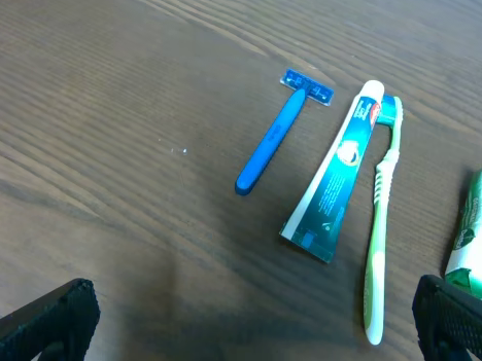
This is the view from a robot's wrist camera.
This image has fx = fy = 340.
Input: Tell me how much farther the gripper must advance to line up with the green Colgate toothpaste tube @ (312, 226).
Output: 9.4 cm
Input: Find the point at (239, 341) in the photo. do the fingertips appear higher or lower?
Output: higher
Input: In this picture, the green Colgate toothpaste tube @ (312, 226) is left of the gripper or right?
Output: right
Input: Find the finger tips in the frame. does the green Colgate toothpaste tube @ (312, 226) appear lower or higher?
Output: higher
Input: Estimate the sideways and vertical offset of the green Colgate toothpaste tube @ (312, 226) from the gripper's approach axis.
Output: right 3.9 cm and down 4.2 cm
